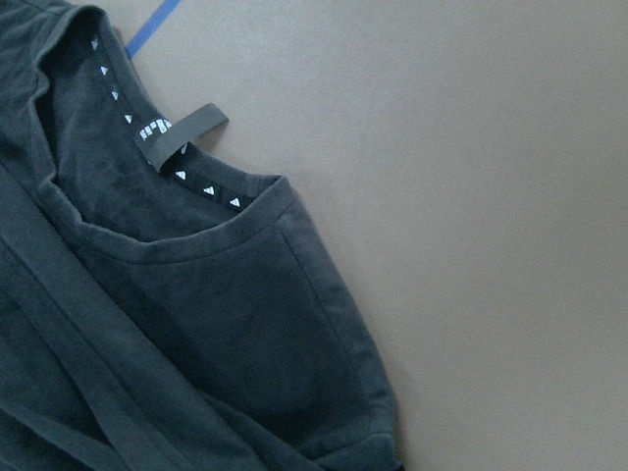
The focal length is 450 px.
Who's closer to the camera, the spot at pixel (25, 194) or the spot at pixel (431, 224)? The spot at pixel (431, 224)
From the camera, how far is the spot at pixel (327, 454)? Roughly 22.8 centimetres
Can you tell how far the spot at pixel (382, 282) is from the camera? Roughly 24.3 centimetres
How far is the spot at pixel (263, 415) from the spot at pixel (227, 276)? Roughly 7.8 centimetres
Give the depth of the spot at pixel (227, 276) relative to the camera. Roughly 25.8 centimetres
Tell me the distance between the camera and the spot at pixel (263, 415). Roughly 24.5 centimetres
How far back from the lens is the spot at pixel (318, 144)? Roughly 26.1 centimetres
